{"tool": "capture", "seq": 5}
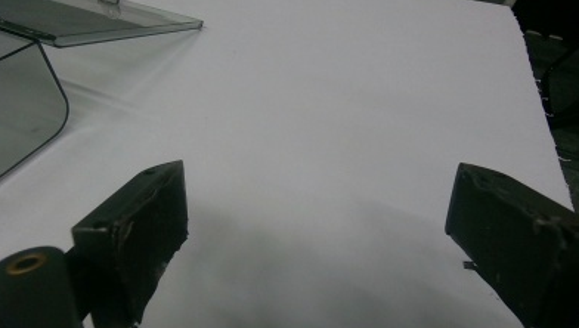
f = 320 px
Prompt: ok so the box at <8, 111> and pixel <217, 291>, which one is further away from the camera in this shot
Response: The box at <8, 111>.

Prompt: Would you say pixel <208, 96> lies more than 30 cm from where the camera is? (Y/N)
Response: N.

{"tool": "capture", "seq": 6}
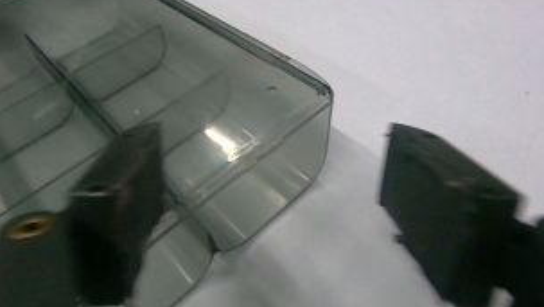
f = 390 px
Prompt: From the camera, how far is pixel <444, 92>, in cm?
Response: 20.4 cm.

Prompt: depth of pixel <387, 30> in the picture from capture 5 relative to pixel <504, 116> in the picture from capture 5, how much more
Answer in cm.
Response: 7.1 cm.

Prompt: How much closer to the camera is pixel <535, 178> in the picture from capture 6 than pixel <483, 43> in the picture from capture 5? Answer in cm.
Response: 10.1 cm.

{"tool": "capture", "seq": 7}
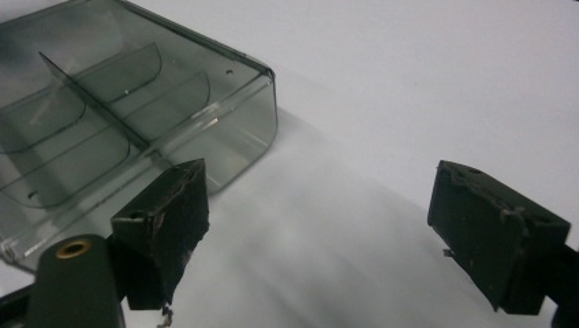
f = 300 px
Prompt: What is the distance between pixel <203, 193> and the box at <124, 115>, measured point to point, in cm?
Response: 14.7 cm.

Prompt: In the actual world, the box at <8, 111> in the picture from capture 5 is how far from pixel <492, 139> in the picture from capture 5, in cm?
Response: 26.6 cm.

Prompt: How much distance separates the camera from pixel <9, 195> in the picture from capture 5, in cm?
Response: 13.4 cm.

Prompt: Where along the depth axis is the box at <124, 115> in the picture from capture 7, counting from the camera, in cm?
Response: 20.2 cm.

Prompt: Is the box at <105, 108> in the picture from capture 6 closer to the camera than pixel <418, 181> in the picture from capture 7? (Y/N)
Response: N.

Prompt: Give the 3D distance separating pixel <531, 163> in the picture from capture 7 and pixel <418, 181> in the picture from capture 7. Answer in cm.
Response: 6.5 cm.

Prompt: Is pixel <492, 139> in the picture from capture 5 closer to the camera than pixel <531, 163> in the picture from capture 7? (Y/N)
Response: N.

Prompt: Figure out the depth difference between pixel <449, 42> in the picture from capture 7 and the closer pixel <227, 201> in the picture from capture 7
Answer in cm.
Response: 8.9 cm.

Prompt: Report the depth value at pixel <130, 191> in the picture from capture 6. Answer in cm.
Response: 7.1 cm.

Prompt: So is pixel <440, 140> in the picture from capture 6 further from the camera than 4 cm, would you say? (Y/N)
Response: Y.

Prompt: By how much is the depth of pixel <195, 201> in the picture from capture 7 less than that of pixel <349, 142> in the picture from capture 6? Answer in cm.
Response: 10.0 cm.

